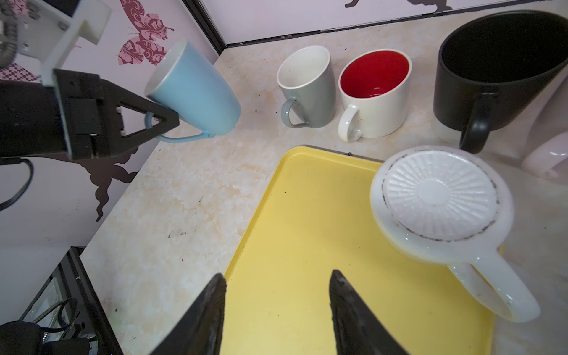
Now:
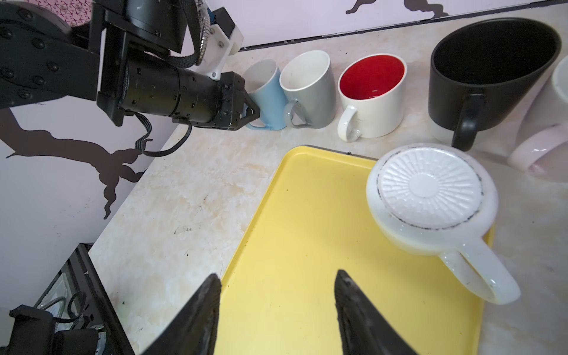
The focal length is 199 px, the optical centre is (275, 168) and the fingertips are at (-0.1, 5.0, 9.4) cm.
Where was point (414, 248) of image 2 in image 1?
[422, 259]
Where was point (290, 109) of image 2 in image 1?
[288, 107]
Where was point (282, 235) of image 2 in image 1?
[280, 240]
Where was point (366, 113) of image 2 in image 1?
[368, 112]
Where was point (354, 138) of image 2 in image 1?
[355, 138]
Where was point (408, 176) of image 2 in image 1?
[415, 181]
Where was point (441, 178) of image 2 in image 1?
[452, 185]
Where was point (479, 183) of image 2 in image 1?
[494, 190]
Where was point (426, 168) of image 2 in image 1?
[435, 173]
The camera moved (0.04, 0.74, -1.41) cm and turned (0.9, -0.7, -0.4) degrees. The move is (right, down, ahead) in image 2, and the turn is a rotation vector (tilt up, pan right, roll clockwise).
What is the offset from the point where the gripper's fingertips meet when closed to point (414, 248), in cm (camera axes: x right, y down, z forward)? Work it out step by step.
Match in image 1: (422, 259)
Lens distortion: small
With the camera's turn undone = (422, 259) rotated by (-0.9, 0.7, 0.4) degrees = (426, 265)
Shift in y = 265 - 248 = 17 px
Pixels from centre = 265 - 168 = 97 px
Depth = (focal length × move down - pixels from centre × move ahead) / shift = (199 × 0.74 - 97 × (-1.41)) / 17 = (147.26 - (-136.77)) / 17 = 284.03 / 17 = 16.7 cm
Right of the camera ≈ 11.7 cm
Down from the camera ≈ 6.3 cm
From the fingertips = (right, down, depth) - fingertips = (11.7, 6.3, 16.7) - (-0.1, 5.0, 9.4) = (11.8, 1.3, 7.3) cm
If I closed now, would that point be between the fingertips? no
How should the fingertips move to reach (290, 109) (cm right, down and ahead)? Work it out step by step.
Match in image 1: (288, 107)
Lens distortion: small
With the camera's turn undone = (288, 107) rotated by (-0.9, 0.7, 0.4) degrees = (291, 110)
Shift in x = 291 - 290 = 1 px, too small to triangulate
Estimated depth ≈ 29.9 cm
Right of the camera ≈ 2.2 cm
Down from the camera ≈ -8.4 cm
From the fingertips = (right, down, depth) - fingertips = (2.2, -8.4, 29.9) - (-0.1, 5.0, 9.4) = (2.3, -13.4, 20.5) cm
If I closed now, would that point be between the fingertips? no
